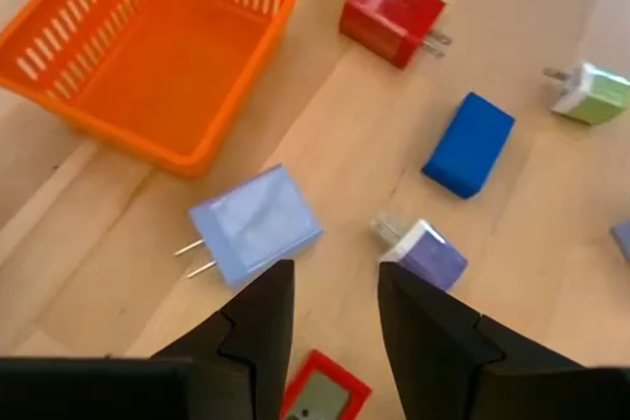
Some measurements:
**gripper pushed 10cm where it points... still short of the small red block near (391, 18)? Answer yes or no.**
Yes.

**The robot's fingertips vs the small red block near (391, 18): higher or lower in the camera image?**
Lower.

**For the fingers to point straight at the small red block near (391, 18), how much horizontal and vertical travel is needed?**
5.0cm right and 7.9cm up.

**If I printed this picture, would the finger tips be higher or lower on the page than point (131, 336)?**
Higher.

